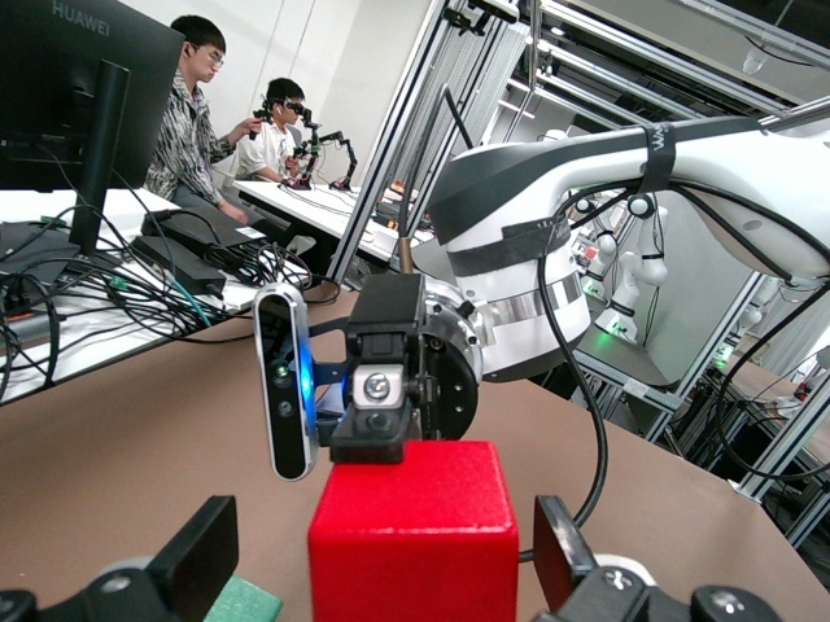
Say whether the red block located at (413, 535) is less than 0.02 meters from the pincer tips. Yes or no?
no
